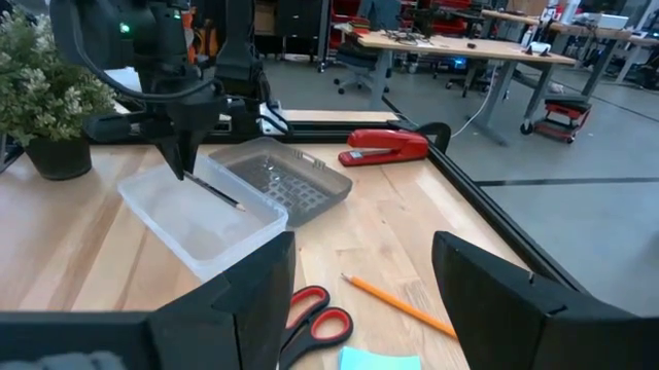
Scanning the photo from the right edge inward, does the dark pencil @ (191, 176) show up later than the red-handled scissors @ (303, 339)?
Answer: Yes
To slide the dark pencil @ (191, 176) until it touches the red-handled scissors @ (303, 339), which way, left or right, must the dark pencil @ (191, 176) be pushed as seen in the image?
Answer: Right
